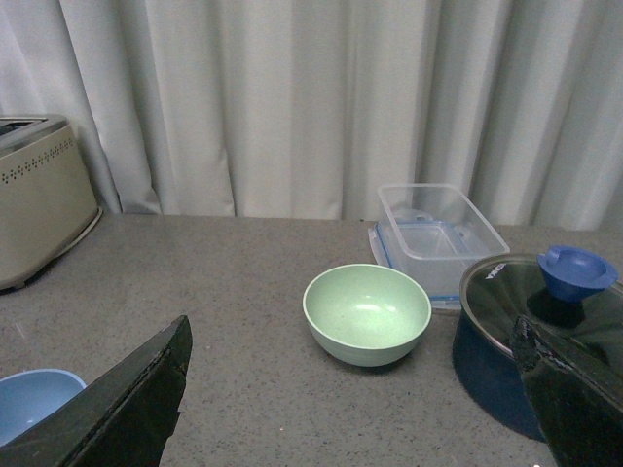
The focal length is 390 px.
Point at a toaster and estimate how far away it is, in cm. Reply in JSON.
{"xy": [49, 204], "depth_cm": 57.1}
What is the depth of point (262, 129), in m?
0.622
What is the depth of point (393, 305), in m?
0.460
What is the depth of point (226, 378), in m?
0.400
